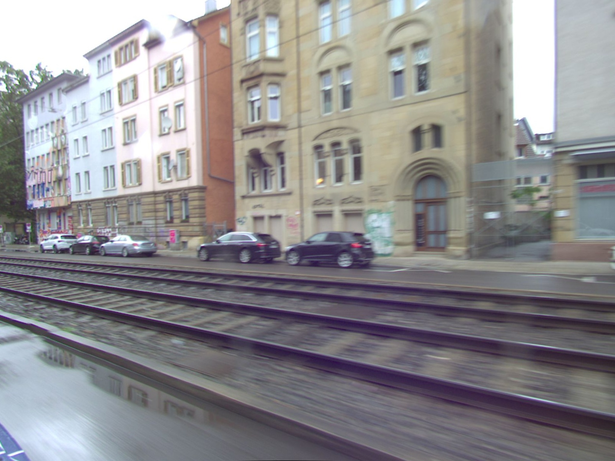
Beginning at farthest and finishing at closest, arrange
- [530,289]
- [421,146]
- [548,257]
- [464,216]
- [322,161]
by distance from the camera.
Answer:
[322,161]
[421,146]
[464,216]
[548,257]
[530,289]

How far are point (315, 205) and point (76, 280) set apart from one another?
1248 cm

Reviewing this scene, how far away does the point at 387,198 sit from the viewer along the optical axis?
17993mm

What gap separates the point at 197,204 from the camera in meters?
25.9

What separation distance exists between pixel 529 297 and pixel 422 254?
400 inches

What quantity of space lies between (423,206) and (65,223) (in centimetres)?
4182

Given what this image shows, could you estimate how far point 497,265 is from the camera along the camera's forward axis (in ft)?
45.1

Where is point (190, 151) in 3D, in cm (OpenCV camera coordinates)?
(-807, -527, 2609)

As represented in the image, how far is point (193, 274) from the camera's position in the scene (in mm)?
9857

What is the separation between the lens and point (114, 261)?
15014mm

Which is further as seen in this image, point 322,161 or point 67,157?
point 67,157

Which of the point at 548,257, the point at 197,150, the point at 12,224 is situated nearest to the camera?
the point at 548,257

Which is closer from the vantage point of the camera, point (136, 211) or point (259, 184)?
point (259, 184)

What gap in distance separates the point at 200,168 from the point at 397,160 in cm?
1418

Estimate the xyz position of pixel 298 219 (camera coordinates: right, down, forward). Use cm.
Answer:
(-53, -57, 2102)

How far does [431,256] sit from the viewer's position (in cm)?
1670

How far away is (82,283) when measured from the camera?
9.61m

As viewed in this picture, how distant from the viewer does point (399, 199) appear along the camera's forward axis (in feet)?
58.2

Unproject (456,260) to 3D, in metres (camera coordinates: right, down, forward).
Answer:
(5.78, 1.12, 15.20)

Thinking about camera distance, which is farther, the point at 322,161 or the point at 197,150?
the point at 197,150

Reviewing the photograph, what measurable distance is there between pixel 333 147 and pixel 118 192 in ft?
67.4

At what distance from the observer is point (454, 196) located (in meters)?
16.6

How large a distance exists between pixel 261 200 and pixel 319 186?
4.16 m
